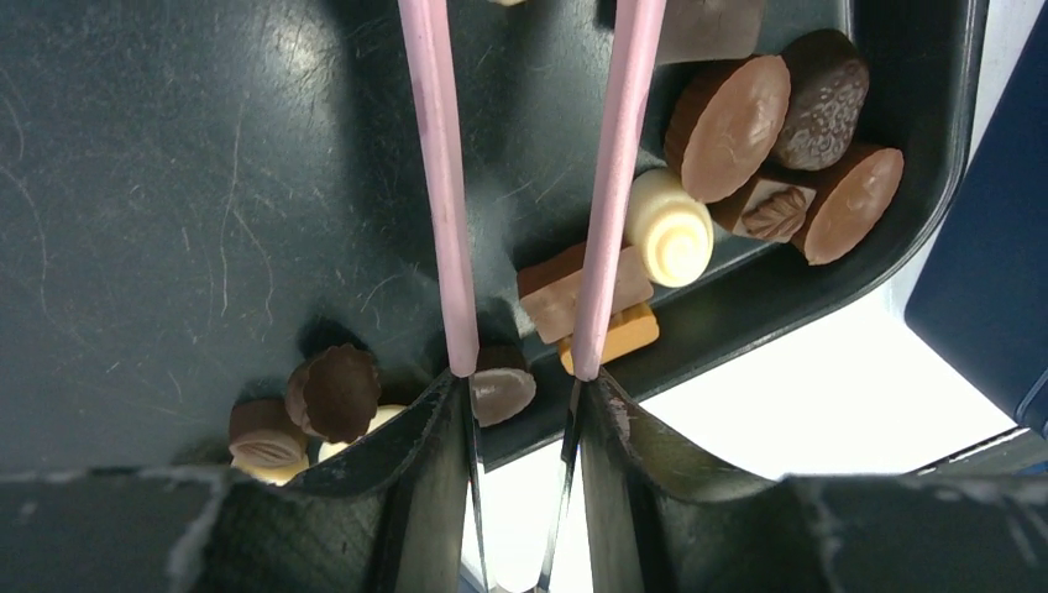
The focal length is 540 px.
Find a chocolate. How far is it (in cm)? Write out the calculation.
Location: (819, 56)
Edge pixels: (791, 97), (863, 104)
Apparent size = √((863 - 791)² + (104 - 97)²) = 72 px
True size ≈ 1.9 cm
Depth = focal length × true size / apparent size = 540 × 1.9 / 72 = 14.2 cm
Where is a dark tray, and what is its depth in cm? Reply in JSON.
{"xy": [216, 237], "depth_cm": 13.8}
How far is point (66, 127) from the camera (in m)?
0.116
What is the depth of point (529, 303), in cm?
15.3
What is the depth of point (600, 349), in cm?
11.9
